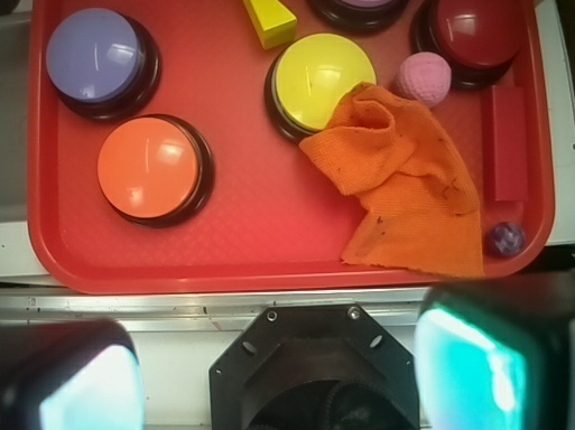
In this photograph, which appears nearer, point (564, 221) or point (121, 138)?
point (121, 138)

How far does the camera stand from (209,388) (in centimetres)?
28.5

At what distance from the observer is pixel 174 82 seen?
11.50 inches

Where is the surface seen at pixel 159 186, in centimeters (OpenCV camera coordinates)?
(-9.0, -2.0, 26.0)

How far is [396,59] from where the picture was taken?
0.979 feet

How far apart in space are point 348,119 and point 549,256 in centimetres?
21.6

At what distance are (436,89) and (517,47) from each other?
8.0 cm

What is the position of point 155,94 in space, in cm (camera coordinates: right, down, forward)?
(-10.6, -9.7, 29.1)

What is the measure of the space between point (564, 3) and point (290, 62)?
274mm

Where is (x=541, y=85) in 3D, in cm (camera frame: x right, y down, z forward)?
(20.8, -10.5, 28.8)

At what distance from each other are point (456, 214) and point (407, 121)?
0.08m

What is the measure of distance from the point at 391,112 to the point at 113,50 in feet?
0.68

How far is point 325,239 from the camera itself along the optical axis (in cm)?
29.4

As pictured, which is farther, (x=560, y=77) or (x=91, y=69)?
(x=560, y=77)

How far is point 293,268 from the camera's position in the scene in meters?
0.29

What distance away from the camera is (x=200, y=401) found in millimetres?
284

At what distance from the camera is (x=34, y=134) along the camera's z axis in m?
0.27

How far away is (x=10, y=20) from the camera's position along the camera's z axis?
289 mm

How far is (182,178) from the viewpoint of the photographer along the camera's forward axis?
0.860ft

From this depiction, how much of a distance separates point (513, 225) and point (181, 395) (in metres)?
0.29
